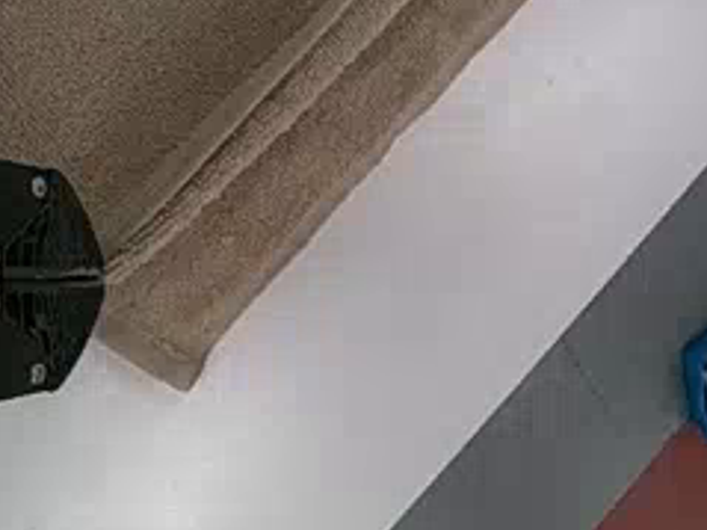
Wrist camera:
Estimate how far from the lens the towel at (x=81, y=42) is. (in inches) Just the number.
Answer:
8.6
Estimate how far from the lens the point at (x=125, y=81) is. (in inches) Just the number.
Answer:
9.0
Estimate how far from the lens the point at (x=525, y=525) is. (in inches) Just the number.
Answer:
66.9
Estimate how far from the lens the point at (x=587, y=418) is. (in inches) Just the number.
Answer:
67.2
